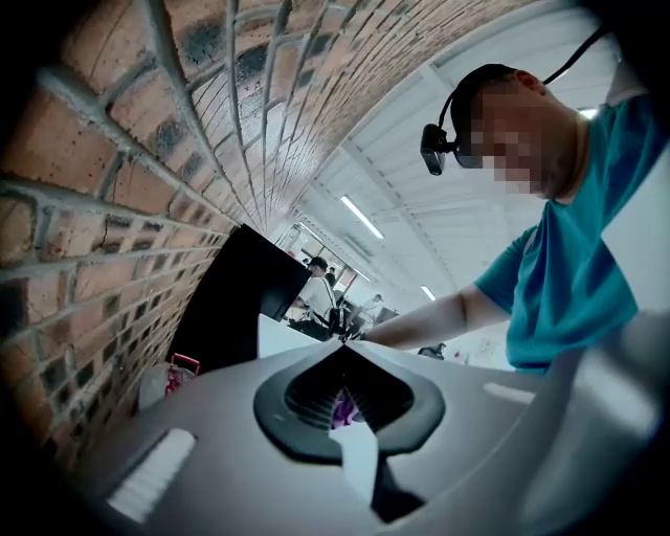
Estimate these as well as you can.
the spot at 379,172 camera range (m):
2.24
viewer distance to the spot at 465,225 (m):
2.03
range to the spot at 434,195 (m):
1.96
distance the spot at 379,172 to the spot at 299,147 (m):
2.12
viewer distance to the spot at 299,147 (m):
0.54
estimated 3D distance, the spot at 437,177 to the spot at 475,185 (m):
0.50
